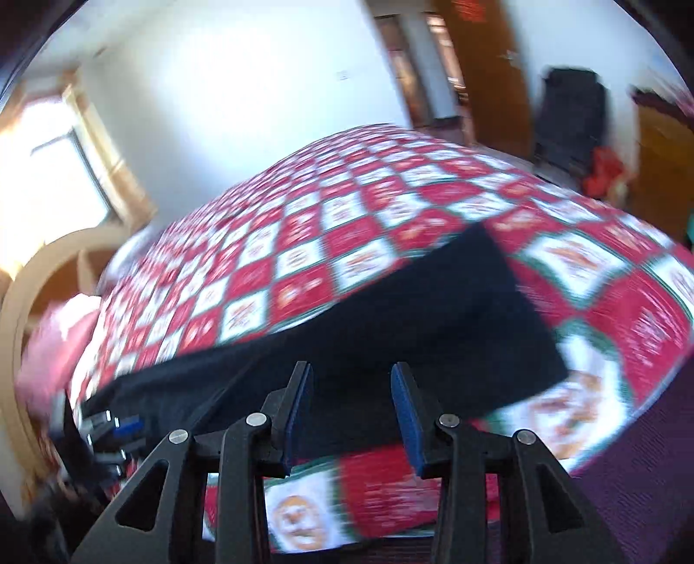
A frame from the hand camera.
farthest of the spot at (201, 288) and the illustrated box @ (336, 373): no illustrated box in view
